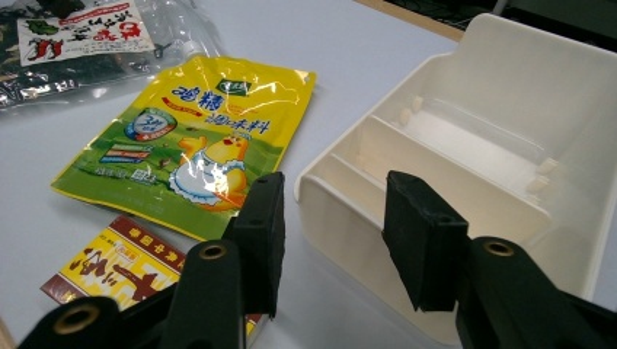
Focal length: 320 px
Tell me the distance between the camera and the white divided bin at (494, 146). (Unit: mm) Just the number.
296
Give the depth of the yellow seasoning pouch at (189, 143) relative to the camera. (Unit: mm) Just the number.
257
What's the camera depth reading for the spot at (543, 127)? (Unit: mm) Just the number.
280
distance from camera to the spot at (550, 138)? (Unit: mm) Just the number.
279
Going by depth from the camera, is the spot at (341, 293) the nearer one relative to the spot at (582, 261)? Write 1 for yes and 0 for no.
0
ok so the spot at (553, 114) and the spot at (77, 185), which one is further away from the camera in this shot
spot at (553, 114)
